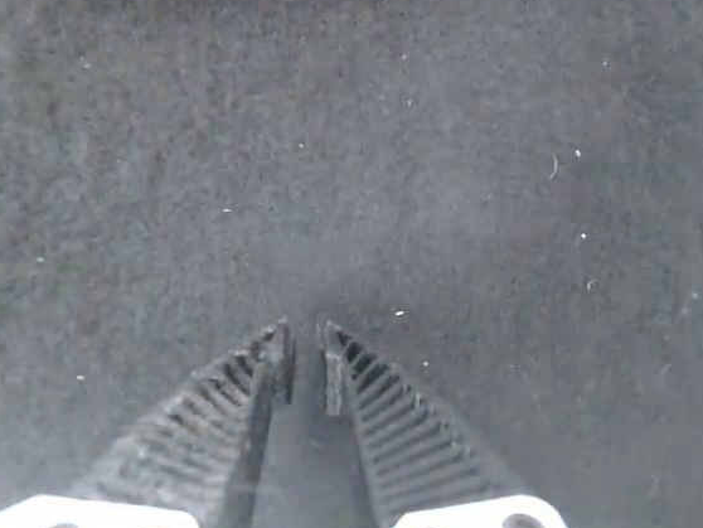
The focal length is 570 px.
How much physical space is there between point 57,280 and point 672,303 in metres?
0.15

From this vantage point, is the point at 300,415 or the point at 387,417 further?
the point at 300,415

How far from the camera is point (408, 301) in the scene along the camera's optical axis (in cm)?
13.6

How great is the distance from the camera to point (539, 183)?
14.1 cm

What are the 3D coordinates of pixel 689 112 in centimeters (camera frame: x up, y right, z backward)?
(3.8, 8.5, -14.6)

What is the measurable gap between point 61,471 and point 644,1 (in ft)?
0.59

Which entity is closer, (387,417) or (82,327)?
(387,417)

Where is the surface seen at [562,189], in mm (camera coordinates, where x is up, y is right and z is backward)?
(18, 52, -141)

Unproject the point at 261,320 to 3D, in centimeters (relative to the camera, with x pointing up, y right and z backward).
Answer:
(-1.3, -2.1, -13.3)

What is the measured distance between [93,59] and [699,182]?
5.91 inches

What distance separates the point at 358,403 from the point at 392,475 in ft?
0.06

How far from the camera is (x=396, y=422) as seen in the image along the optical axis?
0.325 feet

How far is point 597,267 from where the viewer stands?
0.464ft

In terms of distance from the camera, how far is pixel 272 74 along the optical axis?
5.35 inches

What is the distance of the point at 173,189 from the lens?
5.21 inches

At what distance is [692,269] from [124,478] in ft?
0.44

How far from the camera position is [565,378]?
5.47 inches

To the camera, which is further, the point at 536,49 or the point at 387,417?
the point at 536,49

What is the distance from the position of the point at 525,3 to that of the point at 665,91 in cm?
4.2

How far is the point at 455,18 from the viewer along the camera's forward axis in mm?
141

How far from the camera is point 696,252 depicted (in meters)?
0.14
